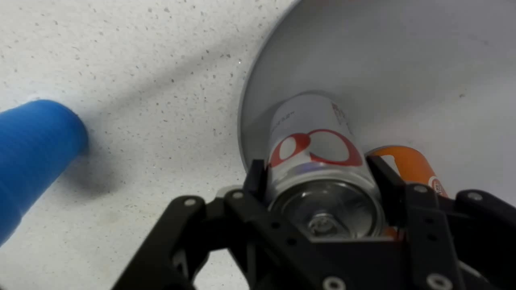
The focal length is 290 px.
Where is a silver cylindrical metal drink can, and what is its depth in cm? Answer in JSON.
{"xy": [323, 192], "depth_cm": 13.5}
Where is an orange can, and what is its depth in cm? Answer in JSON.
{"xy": [404, 158], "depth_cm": 21.8}
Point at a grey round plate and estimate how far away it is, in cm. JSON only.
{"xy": [413, 57], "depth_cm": 20.1}
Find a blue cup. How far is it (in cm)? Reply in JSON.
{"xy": [43, 136], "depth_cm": 22.4}
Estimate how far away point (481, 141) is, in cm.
22.7
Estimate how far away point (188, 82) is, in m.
0.232
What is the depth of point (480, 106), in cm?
21.3
